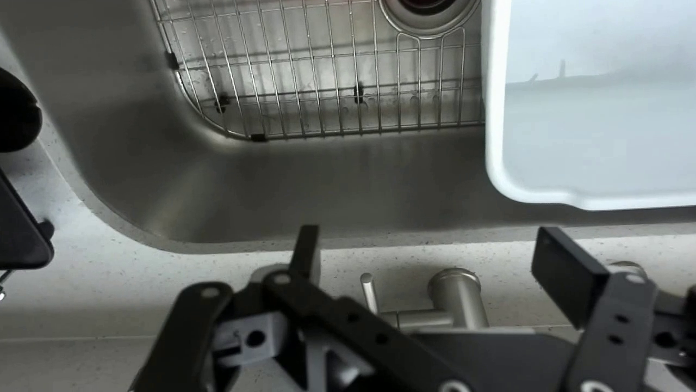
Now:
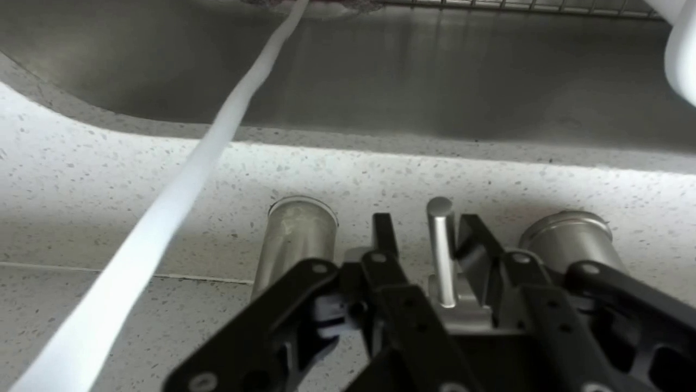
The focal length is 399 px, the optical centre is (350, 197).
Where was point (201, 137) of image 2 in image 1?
[231, 251]
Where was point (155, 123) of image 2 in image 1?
[206, 246]
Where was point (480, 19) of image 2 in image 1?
[406, 138]
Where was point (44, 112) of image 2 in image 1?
[148, 249]
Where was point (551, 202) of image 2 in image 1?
[436, 265]
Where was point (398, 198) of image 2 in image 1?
[347, 272]
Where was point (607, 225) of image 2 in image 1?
[474, 274]
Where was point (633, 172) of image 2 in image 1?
[474, 244]
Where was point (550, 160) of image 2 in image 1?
[427, 242]
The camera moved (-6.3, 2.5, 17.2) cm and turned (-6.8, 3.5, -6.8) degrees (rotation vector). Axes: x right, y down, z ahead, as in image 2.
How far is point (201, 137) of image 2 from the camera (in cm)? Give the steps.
Match in image 1: (231, 251)
Lens distortion: small
Without the rotation = (231, 251) rotated by (6.8, -3.5, 6.8) degrees = (202, 188)
Shift in y = 188 - 137 = 51 px
Pixels from centre = 188 - 197 = -9 px
Depth = (focal length * move down - pixels from centre * move ahead) / shift = (399 * 2.5 - (-9) * 17.2) / 51 = (997.5 - (-154.8)) / 51 = 1152.3 / 51 = 22.6 cm
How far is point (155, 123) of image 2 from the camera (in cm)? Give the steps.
Match in image 1: (206, 246)
Lens distortion: small
Without the rotation = (206, 246) rotated by (6.8, -3.5, 6.8) degrees = (177, 180)
Shift in y = 180 - 123 = 57 px
Pixels from centre = 180 - 197 = -17 px
Depth = (focal length * move down - pixels from centre * move ahead) / shift = (399 * 2.5 - (-17) * 17.2) / 57 = (997.5 - (-292.4)) / 57 = 1289.9 / 57 = 22.6 cm
